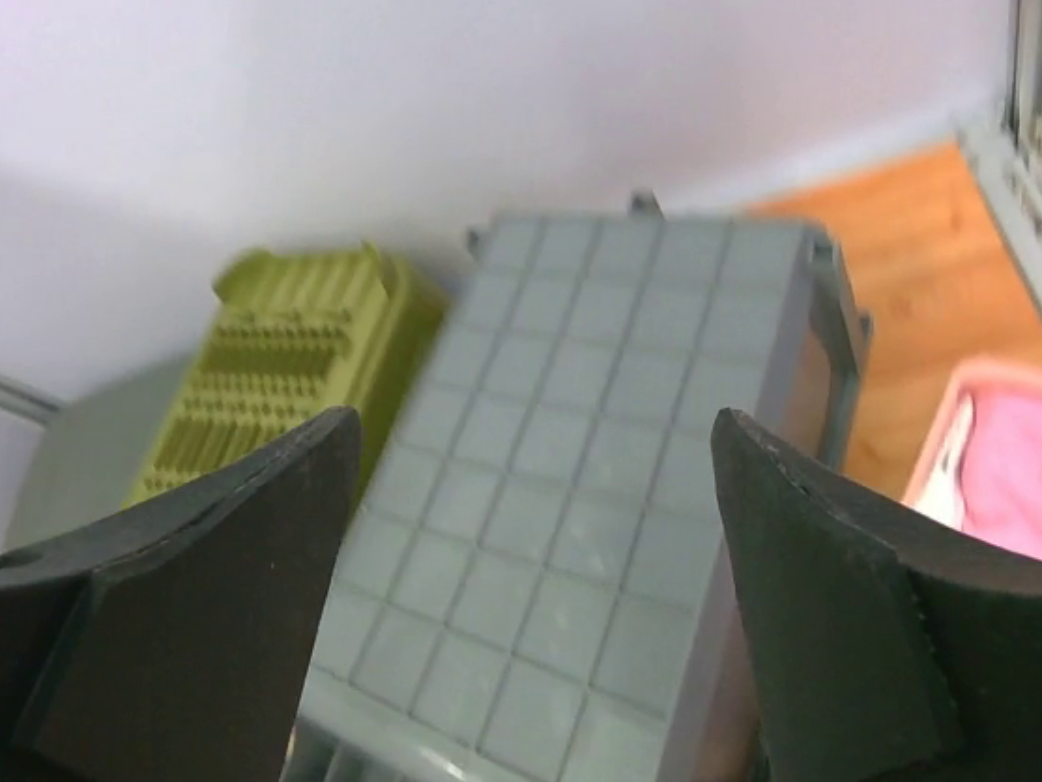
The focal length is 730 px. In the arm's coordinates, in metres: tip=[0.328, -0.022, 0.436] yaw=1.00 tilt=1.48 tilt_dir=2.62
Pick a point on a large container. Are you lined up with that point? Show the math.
Large container: pixel (530, 625)
Where the gripper would land if it went straight down: (779, 654)
Offset right in the picture ≈ -0.137 m
Offset up in the picture ≈ 0.026 m
Picture right, in the arm's axes = (cos(yaw), sin(yaw)) = (cos(1.00), sin(1.00)) = (0.540, 0.841)
Picture up, in the arm's axes = (-sin(yaw), cos(yaw)) = (-0.841, 0.540)
Move = offset right × picture right + offset up × picture up = -0.137 × (0.540, 0.841) + 0.026 × (-0.841, 0.540) = (-0.096, -0.101) m
New position = tip + move = (0.328, -0.022) + (-0.096, -0.101) = (0.232, -0.123) m
Distance to move = √((-0.096)² + (-0.101)²) = 0.139 m
Lined up (within 0.02 m)? 0.139 ≥ 0.02, so no
